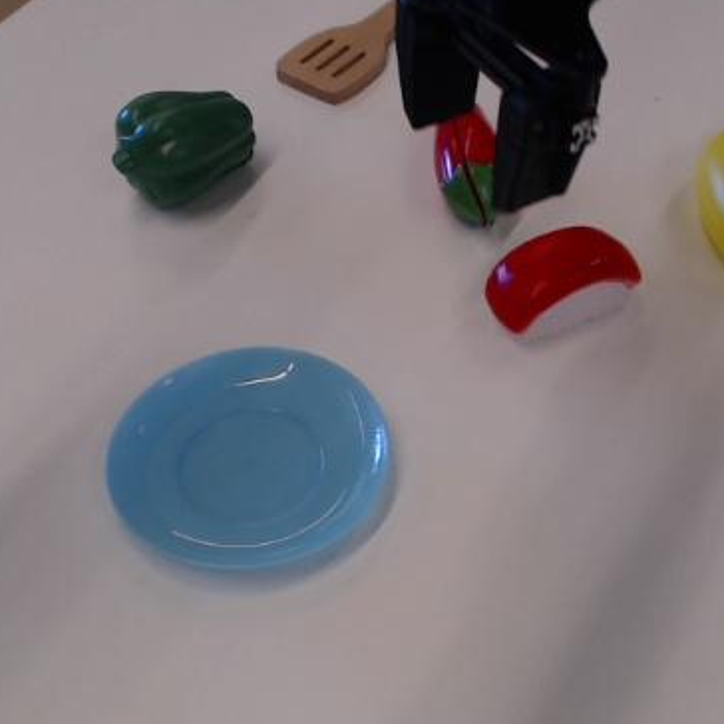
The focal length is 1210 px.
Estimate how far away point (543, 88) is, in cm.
36.7
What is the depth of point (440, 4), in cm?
40.8
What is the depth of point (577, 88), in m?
0.36
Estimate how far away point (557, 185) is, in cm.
40.7
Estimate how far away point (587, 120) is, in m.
0.36
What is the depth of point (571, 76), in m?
0.35
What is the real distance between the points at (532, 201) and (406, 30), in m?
0.07
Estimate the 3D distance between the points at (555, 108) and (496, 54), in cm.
3.3
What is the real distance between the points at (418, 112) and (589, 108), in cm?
7.9
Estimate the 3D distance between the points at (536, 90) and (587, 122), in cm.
1.9
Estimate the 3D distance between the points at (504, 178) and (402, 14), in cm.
7.0
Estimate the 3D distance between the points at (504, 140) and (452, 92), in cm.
6.3
